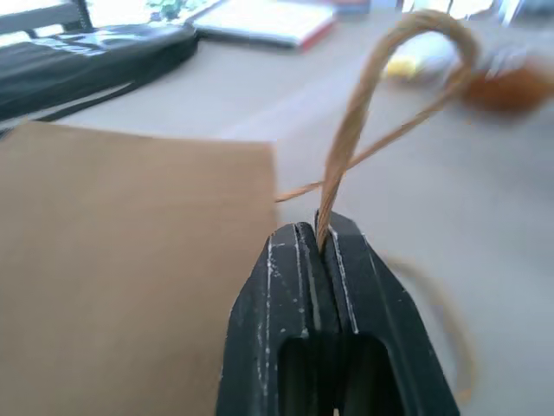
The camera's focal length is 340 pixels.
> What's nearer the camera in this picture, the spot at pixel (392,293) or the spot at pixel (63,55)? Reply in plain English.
Of the spot at pixel (392,293) and the spot at pixel (63,55), the one in front from the camera's view is the spot at pixel (392,293).
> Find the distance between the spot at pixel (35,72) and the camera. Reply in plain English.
Looking through the camera, the spot at pixel (35,72) is about 38.1 cm away.
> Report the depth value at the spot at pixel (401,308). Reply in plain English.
From the look of it, the spot at pixel (401,308) is 6.1 cm from the camera.
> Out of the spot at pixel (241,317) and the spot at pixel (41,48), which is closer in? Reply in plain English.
Weighing the spot at pixel (241,317) against the spot at pixel (41,48) for camera distance, the nearer is the spot at pixel (241,317).
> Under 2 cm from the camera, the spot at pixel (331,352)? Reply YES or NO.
NO
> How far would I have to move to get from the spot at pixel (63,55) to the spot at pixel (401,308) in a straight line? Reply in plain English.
In the real scene, the spot at pixel (63,55) and the spot at pixel (401,308) are separated by 49.1 cm, point to point.
